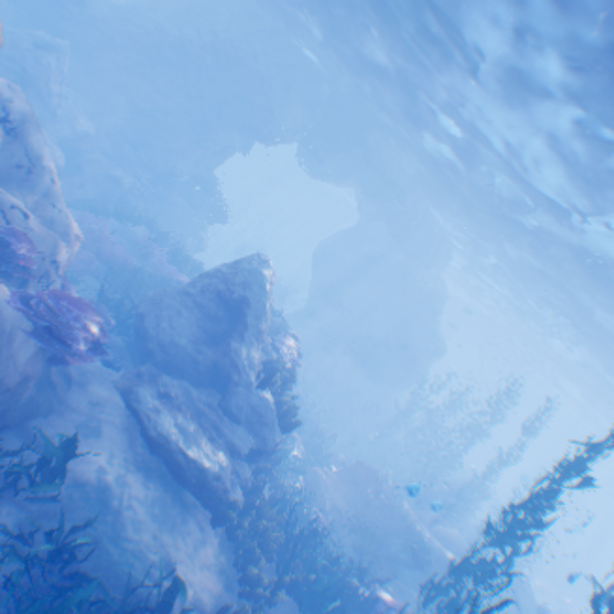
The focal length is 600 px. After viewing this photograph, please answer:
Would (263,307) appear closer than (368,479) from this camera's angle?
Yes

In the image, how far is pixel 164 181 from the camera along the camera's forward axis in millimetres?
28388

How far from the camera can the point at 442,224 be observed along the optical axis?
3702cm

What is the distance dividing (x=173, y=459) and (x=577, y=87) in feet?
39.7

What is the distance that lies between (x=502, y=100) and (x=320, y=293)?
22844mm

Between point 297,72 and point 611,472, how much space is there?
75572mm

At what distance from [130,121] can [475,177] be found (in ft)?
52.7

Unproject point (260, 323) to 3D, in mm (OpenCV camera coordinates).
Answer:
(-1190, 343, 14690)

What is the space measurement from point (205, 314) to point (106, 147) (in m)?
15.9

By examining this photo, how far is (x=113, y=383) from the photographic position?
1173 centimetres

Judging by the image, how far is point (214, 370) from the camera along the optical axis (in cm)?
1402

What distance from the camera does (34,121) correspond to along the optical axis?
1269 cm

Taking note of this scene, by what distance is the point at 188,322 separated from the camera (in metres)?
14.2

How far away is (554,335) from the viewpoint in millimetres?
39192

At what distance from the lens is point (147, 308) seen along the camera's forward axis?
14.5 metres

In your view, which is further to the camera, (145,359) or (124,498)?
(145,359)

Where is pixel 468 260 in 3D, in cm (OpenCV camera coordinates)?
(1042, -328, 3999)

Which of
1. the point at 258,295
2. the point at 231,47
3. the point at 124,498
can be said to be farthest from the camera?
the point at 231,47

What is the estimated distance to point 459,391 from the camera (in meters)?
32.4

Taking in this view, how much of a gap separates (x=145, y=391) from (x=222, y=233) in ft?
149

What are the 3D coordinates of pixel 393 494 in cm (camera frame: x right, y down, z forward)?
(266, 585, 2022)

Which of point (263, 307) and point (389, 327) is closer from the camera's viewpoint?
point (263, 307)

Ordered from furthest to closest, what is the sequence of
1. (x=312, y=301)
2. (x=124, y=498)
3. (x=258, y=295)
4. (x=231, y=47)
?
(x=312, y=301), (x=231, y=47), (x=258, y=295), (x=124, y=498)
